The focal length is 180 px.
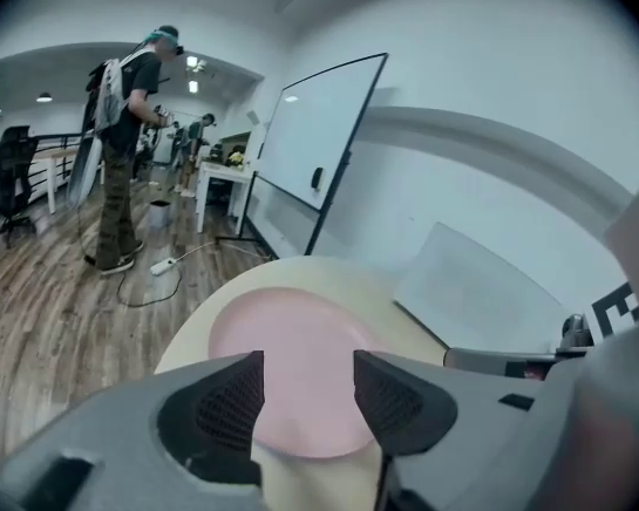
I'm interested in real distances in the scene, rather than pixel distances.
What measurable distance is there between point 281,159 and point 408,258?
1.099 metres

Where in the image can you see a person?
(130,144)

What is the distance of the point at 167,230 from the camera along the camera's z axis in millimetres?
1627

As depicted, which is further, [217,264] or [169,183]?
[169,183]

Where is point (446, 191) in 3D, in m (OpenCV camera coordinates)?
(0.590, -0.303, 0.712)

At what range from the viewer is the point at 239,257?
5.669 ft

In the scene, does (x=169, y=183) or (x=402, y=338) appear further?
(x=169, y=183)

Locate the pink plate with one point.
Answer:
(300,362)

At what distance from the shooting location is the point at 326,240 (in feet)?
4.281

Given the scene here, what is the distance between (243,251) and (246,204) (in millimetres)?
512

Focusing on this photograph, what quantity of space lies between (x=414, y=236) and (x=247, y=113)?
2782mm

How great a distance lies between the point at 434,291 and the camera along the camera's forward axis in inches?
15.78

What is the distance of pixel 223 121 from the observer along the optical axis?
3259 millimetres

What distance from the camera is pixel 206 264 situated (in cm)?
143.0

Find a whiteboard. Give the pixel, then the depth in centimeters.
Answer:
(318, 144), 91.6 centimeters

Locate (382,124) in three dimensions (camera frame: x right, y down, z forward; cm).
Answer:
(39.8, -82.0, 94.6)

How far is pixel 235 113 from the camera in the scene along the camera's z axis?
2.938 meters

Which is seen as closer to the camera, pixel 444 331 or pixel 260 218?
pixel 444 331

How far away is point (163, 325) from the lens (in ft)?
2.578

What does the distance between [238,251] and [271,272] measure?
159.0cm
